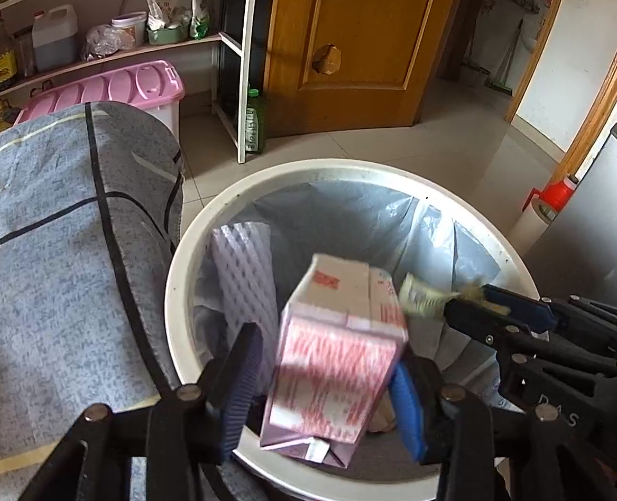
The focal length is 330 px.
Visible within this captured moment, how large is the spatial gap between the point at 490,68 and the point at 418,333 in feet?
11.24

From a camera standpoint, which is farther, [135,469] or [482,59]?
[482,59]

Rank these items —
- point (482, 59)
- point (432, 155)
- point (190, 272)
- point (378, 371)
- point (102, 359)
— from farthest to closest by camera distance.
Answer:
point (482, 59)
point (432, 155)
point (190, 272)
point (102, 359)
point (378, 371)

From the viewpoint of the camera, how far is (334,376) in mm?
93

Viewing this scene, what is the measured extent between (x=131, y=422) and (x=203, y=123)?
4.358ft

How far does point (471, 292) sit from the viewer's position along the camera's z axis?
0.19m

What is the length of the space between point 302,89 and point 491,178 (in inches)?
37.50

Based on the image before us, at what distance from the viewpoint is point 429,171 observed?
1.25m

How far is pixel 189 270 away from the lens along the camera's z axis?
0.560 feet

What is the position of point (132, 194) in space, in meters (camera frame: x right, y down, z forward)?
(-0.138, -0.043, 0.227)

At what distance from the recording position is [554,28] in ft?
4.27

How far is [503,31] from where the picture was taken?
2.23 m

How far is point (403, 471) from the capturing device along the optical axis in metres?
0.13

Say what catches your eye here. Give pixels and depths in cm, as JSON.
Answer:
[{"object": "carton", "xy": [339, 353], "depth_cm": 9.1}]

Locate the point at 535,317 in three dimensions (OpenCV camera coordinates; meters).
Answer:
(0.132, 0.040, 0.154)

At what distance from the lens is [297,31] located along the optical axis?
3.003 feet

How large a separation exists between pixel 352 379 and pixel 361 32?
49.27 inches

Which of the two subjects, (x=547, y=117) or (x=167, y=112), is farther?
(x=547, y=117)
